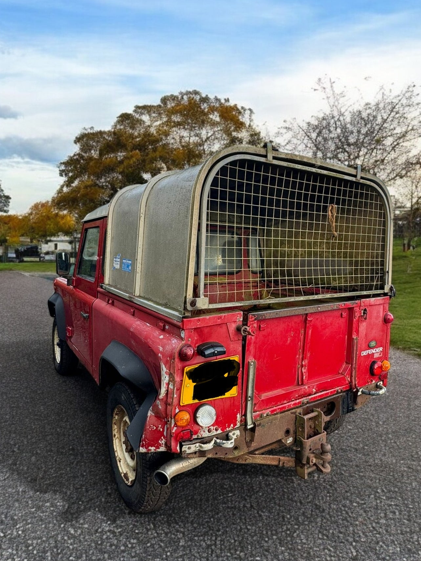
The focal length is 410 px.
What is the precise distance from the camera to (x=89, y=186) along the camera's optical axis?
23.1m

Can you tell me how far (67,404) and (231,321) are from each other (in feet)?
9.98

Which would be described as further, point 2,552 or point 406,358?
point 406,358

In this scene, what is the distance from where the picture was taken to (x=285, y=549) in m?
2.58

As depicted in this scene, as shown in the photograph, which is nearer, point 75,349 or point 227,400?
point 227,400

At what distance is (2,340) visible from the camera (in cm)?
772

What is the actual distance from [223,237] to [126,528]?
2282 mm

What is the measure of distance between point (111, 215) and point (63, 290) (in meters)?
1.69

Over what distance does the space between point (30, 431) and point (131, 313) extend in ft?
6.44

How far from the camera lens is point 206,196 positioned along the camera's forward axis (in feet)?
8.18

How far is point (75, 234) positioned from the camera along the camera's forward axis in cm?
3490

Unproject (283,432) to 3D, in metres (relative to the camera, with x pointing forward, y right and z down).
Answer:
(2.89, 0.52, 1.08)

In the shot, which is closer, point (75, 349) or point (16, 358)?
point (75, 349)

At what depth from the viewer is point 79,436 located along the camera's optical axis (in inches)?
157

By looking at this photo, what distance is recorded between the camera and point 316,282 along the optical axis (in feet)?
12.4

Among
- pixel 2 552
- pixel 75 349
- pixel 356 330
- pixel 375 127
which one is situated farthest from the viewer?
pixel 375 127

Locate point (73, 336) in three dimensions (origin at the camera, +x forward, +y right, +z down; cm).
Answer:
(469, -159, 64)

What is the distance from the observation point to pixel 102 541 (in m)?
2.60

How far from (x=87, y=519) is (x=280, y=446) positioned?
1.45 metres

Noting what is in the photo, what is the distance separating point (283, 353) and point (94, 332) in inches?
73.2

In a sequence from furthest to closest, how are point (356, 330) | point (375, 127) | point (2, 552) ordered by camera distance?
point (375, 127) → point (356, 330) → point (2, 552)

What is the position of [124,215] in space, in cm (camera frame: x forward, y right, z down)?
(356, -75, -57)

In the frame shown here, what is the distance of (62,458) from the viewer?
3.57m
